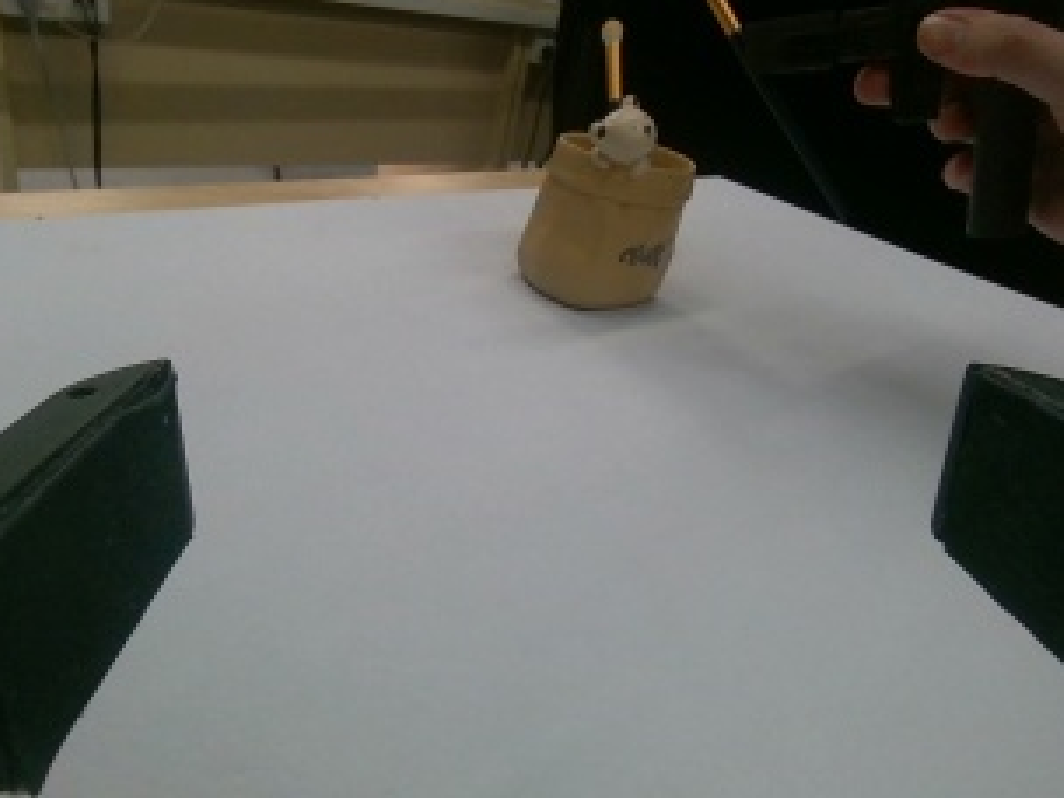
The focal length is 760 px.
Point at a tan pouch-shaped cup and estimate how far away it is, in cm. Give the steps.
Pixel: (610, 211)
Endpoints: (577, 307), (625, 165)
Size in pixels = sqrt((625 - 577)^2 + (307 - 165)^2) = 150 px
Actual size ≈ 7.5 cm
Depth = focal length * actual size / size in pixels = 760 * 7.5 / 150 = 38.0 cm
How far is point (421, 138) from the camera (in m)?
1.875
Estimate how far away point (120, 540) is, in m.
0.077
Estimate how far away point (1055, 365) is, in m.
0.450
